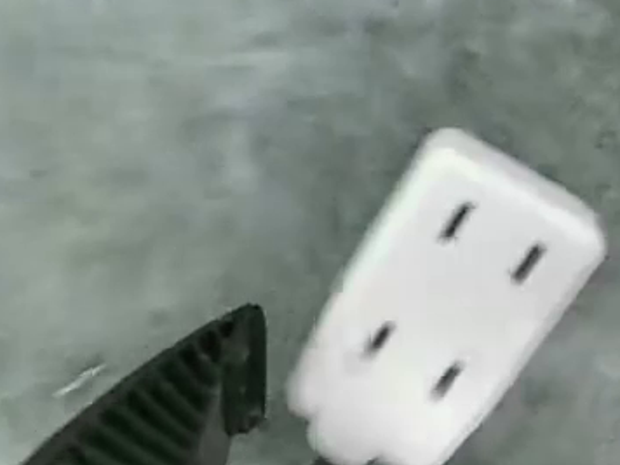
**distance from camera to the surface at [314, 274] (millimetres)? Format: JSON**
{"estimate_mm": 143}

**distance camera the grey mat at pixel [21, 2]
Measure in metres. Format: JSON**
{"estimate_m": 0.135}

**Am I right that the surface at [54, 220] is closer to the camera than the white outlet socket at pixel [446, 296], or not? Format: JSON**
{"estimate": false}

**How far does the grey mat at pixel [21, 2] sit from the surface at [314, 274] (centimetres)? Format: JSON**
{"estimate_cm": 6.9}

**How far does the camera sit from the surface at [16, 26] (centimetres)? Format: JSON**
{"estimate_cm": 13.6}

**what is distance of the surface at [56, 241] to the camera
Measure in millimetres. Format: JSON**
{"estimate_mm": 151}

